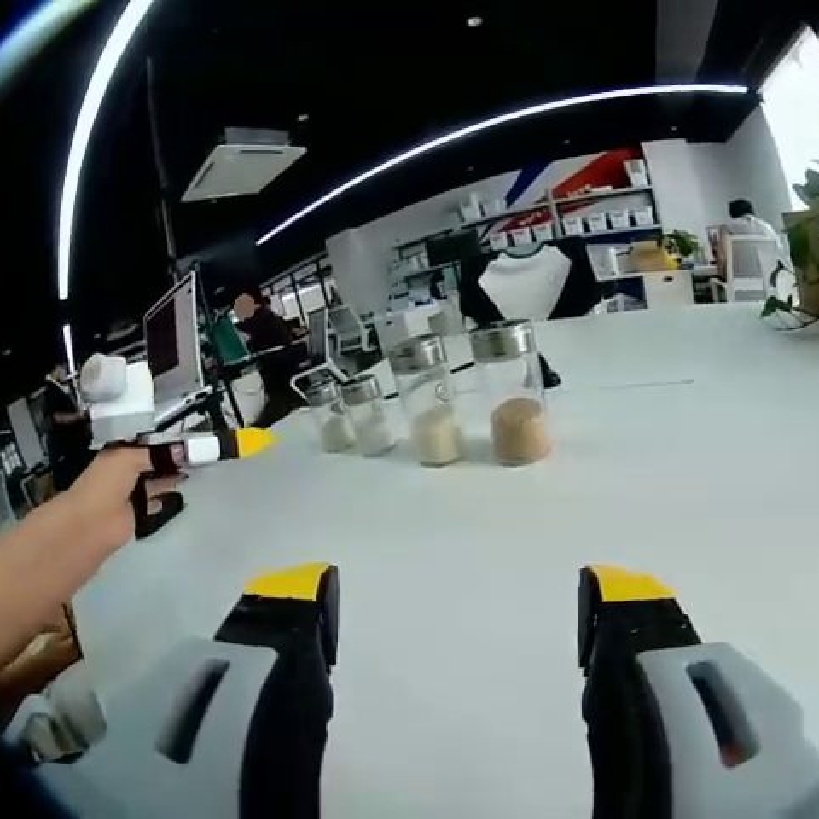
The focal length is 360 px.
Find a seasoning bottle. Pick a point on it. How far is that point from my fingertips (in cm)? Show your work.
Where the fingertips would meet: at (487, 555), depth ≈ 12.8 cm
Seasoning bottle: at (505, 350), depth ≈ 29.2 cm
Ahead = object depth - fingertip depth = 29.2 - 12.8 = 16.4 cm
Right of the fingertips ≈ 2.9 cm
Down from the fingertips ≈ -10.3 cm
Distance = sqrt(ahead^2 + right^2 + down^2) = sqrt(16.4^2 + 2.9^2 + (-10.3)^2) = 19.6 cm
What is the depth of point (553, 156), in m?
4.132
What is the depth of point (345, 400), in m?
0.401
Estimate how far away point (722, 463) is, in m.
0.233
